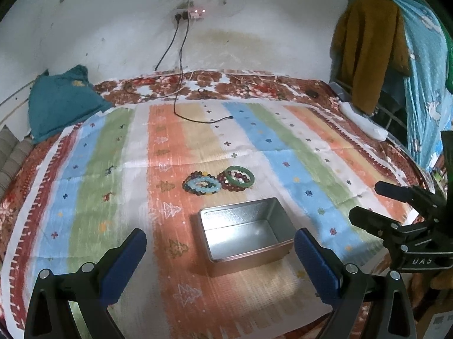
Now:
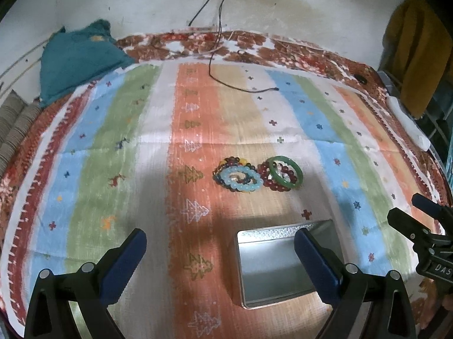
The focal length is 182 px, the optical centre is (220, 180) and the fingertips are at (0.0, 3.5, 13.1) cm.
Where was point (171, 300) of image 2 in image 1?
[157, 276]
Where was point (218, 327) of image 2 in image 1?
[199, 296]
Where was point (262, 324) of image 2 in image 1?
[238, 292]
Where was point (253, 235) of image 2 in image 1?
[214, 216]
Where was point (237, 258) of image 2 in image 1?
[203, 234]
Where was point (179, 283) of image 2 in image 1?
[162, 261]
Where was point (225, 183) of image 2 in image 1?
[191, 188]
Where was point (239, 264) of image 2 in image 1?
[205, 239]
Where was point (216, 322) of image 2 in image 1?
[197, 292]
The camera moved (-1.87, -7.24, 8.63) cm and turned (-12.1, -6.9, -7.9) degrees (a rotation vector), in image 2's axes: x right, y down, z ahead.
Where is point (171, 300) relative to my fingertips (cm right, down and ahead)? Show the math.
In image 1: (157, 276)
Lens distortion: too large to triangulate
Estimated depth ≈ 19.0 cm
Right of the camera ≈ -6.2 cm
Down from the camera ≈ 15.4 cm
From the fingertips = (right, down, depth) - fingertips = (-6.2, 15.4, 19.0) - (0.0, 3.5, 13.1) = (-6.2, 11.9, 5.9) cm
Would closing now pinch that exact spot? no
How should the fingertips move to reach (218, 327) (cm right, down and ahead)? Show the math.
In image 1: (199, 296)
Lens distortion: too large to triangulate
Estimated depth ≈ 17.7 cm
Right of the camera ≈ -0.3 cm
Down from the camera ≈ 19.1 cm
From the fingertips = (right, down, depth) - fingertips = (-0.3, 19.1, 17.7) - (0.0, 3.5, 13.1) = (-0.3, 15.6, 4.6) cm
Would closing now pinch that exact spot? no
